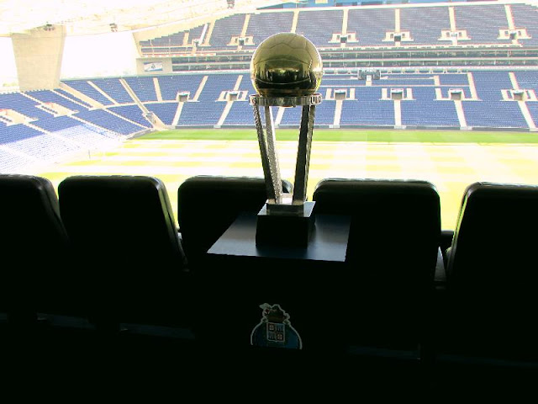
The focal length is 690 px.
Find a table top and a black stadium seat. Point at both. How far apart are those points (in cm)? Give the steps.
Table top: pixel (315, 250), depth ≈ 215.8 cm
Black stadium seat: pixel (385, 261), depth ≈ 242.8 cm
Difference across the image ≈ 26.9 cm
Depth difference = 242.8 - 215.8 = 27.0 cm
Straight-line distance = √(difference across the image² + depth difference²) = √(26.9² + 27.0²) = 38.1 cm
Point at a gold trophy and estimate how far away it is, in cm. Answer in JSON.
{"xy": [286, 88], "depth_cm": 218.0}
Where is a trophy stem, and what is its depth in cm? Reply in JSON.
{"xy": [303, 154], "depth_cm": 232.7}
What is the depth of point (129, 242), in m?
2.625
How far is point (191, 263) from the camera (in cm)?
269.8
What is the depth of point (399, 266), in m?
2.429
